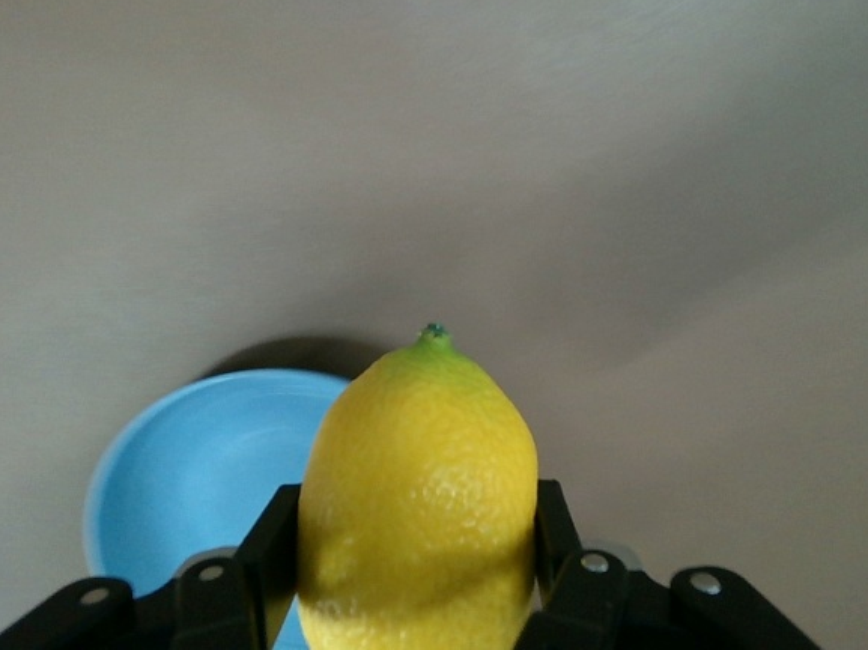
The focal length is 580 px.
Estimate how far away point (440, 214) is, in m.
0.26
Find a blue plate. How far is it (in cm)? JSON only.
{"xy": [188, 476], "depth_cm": 28.8}
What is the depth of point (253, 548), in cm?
12.2
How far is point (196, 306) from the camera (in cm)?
27.7
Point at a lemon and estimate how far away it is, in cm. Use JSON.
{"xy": [418, 492], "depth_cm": 12.6}
